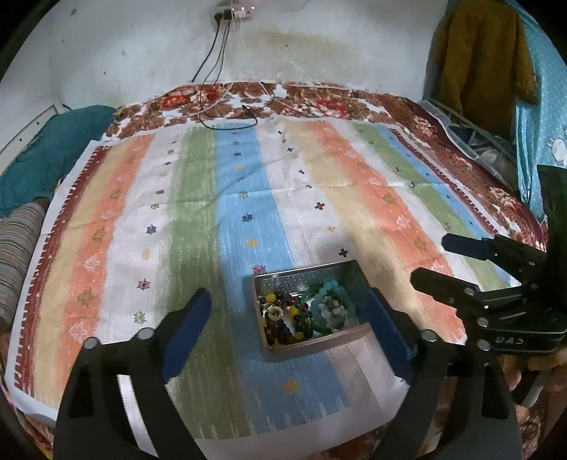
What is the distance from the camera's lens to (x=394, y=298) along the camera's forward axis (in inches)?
12.18

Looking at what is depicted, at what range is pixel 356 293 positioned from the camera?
0.28 meters

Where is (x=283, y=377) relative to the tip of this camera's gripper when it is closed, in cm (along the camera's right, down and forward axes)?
(-0.4, 14.0, 9.3)

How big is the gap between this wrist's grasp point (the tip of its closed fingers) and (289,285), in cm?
16.1

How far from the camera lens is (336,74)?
0.88 meters

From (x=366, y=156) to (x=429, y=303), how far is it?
477 millimetres

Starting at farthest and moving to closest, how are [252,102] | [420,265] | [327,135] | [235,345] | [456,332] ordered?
[252,102]
[327,135]
[420,265]
[456,332]
[235,345]

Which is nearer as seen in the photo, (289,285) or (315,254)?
(289,285)

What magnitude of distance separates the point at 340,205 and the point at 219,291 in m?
0.29

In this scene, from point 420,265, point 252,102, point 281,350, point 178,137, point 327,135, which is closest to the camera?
point 281,350

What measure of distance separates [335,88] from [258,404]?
3.999 ft

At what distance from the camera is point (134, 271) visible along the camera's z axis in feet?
0.95

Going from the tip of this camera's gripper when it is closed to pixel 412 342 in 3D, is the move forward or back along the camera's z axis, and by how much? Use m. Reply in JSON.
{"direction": "back", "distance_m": 0.068}

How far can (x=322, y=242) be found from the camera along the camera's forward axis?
1.228 ft

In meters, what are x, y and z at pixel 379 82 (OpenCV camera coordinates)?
(0.518, -0.852, 0.936)

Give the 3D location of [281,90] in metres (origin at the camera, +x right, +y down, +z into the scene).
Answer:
(-0.027, -0.632, 0.814)

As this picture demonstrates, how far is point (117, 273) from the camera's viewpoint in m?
0.28

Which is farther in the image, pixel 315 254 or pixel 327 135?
pixel 327 135

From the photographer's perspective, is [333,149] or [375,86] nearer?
[333,149]

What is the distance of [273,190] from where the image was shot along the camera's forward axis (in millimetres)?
451

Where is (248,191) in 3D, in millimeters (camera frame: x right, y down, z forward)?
(-80, -86, 441)

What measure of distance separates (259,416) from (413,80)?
159.5 cm

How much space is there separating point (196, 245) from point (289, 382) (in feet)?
0.84

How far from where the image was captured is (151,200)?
399 millimetres

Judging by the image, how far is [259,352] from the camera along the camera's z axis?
0.24 metres

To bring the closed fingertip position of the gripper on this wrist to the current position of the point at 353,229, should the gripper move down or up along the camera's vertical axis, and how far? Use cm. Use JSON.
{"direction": "up", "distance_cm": 4.2}

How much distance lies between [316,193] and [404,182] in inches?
11.71
